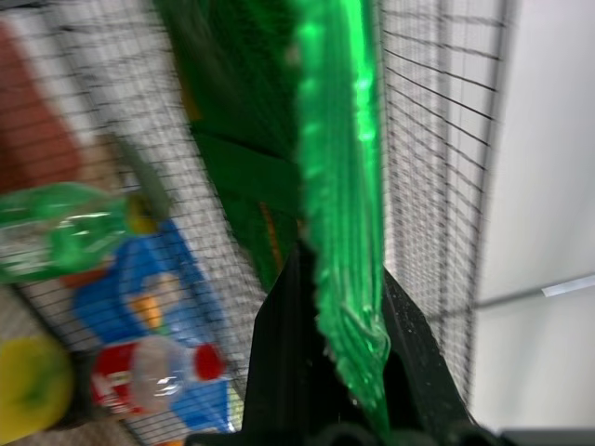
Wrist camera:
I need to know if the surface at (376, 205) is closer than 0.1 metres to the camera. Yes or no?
yes
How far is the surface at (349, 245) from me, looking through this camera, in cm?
around 7.0 centimetres
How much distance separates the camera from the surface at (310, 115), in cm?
around 6.9 centimetres
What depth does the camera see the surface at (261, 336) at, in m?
around 0.072 metres
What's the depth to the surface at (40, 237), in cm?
around 21.9 centimetres
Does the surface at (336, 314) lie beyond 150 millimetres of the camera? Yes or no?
no
